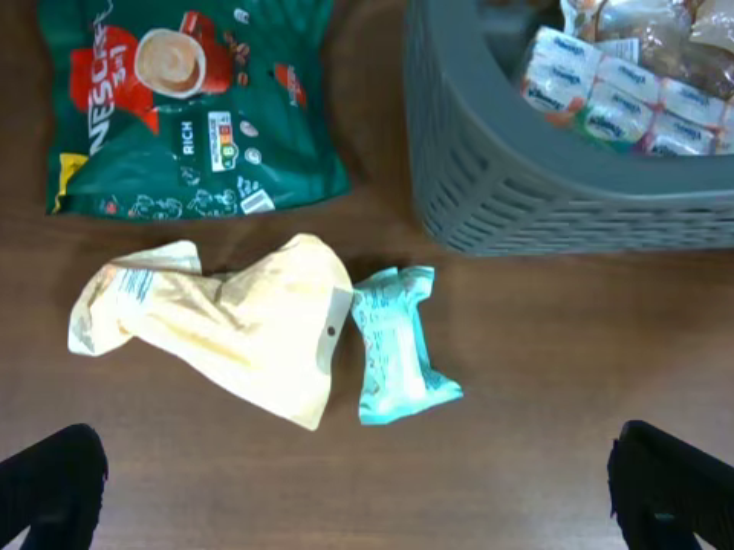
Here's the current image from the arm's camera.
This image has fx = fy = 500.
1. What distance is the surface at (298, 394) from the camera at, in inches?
Roughly 15.3 inches from the viewpoint.
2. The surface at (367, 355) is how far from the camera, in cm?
38.5 centimetres from the camera.
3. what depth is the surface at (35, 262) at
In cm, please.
It's about 41.1 centimetres away.
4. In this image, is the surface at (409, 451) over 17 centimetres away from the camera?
yes
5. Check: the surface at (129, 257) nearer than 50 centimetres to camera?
yes
